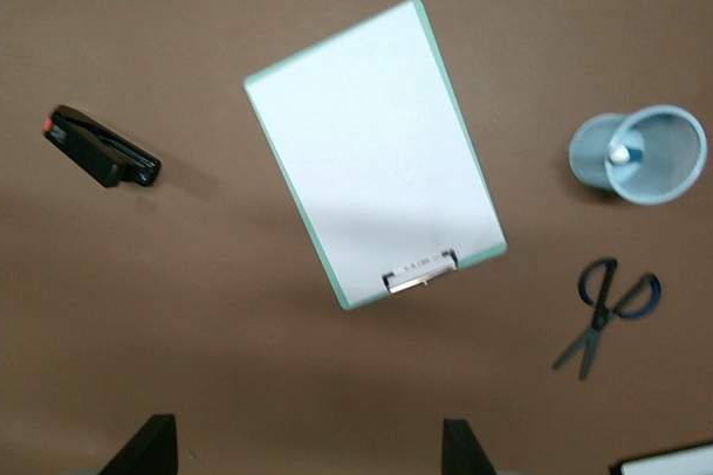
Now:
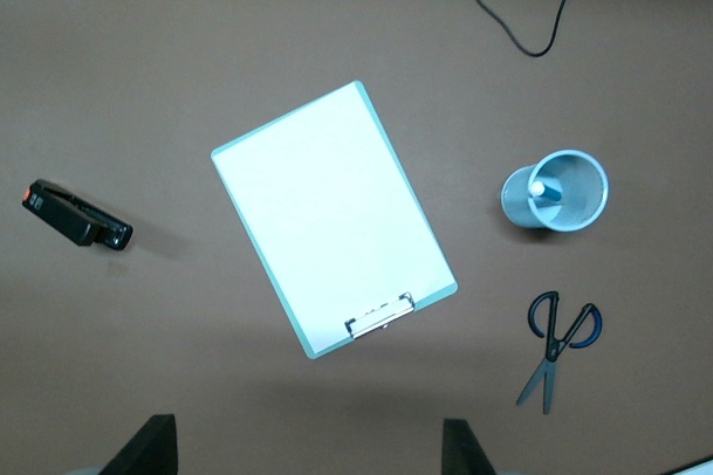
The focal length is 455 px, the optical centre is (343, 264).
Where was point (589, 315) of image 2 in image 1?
[647, 286]
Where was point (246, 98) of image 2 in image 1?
[284, 16]
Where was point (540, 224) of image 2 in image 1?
[612, 189]
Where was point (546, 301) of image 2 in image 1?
[601, 268]
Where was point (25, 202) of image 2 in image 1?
[46, 133]
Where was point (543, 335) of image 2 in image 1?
[592, 303]
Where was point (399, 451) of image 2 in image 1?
[428, 402]
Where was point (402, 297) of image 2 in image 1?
[445, 254]
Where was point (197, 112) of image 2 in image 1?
[228, 32]
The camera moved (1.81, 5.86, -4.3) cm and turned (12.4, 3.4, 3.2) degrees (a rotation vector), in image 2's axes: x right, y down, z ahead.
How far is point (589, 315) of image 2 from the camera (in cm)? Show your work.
Match in image 1: (647, 286)
Lens distortion: small
Corrected for the turn = (647, 286) rotated by (-12.4, -3.4, -3.2) degrees = (621, 368)
Shift in y = 368 - 315 = 53 px
Pixels from centre = 368 - 264 = 104 px
Depth = (focal length * move down - pixels from centre * move ahead) / shift = (455 * 5.86 - 104 * (-4.3)) / 53 = (2666.3 - (-447.2)) / 53 = 3113.5 / 53 = 58.7 cm
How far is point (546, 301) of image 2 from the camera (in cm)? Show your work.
Match in image 1: (601, 268)
Lens distortion: small
Corrected for the turn = (601, 268) rotated by (-12.4, -3.4, -3.2) degrees = (574, 353)
Shift in y = 353 - 301 = 52 px
Pixels from centre = 353 - 264 = 89 px
Depth = (focal length * move down - pixels from centre * move ahead) / shift = (455 * 5.86 - 89 * (-4.3)) / 52 = (2666.3 - (-382.7)) / 52 = 3049 / 52 = 58.6 cm
